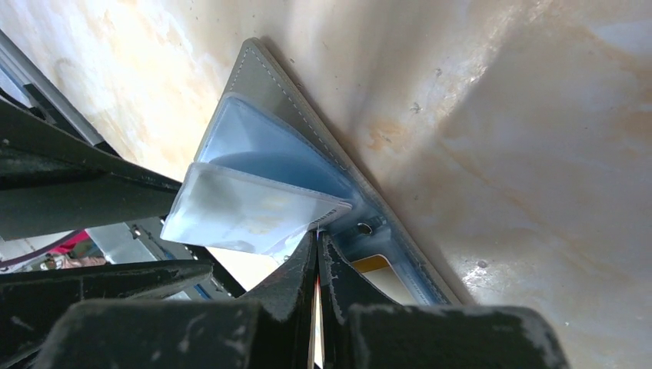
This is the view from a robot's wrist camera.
1. am i right that the point at (x=116, y=95) is further from camera than the point at (x=22, y=133)
A: No
B: Yes
B
2. Which object lies further away from the lens, the point at (x=351, y=251) or the point at (x=620, y=340)?
A: the point at (x=620, y=340)
B: the point at (x=351, y=251)
B
3. Compute the depth of the point at (x=274, y=153) in camera coordinates.
A: 1041 millimetres
B: 262 millimetres
C: 131 millimetres
D: 522 millimetres
C
4. What depth does the camera see the point at (x=548, y=92) at?
A: 36 millimetres
B: 72 millimetres
B
5. What's the range from the camera to the point at (x=577, y=245)?
A: 153 millimetres
B: 84 millimetres
B
